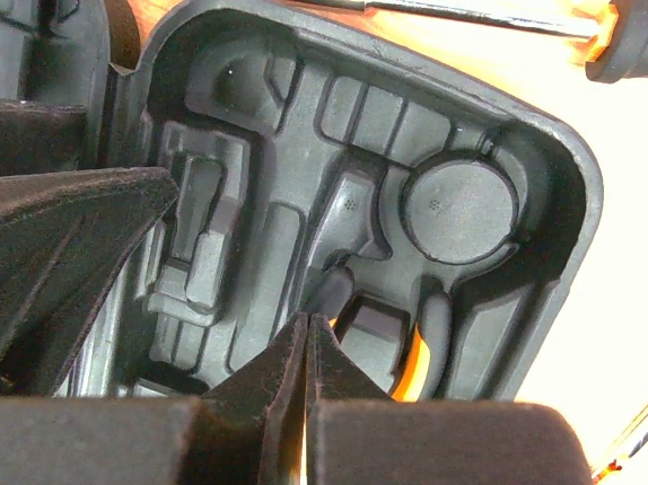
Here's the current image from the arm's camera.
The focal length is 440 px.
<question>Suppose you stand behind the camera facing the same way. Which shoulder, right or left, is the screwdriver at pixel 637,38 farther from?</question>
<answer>left</answer>
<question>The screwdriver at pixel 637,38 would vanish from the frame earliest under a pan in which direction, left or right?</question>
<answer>left</answer>
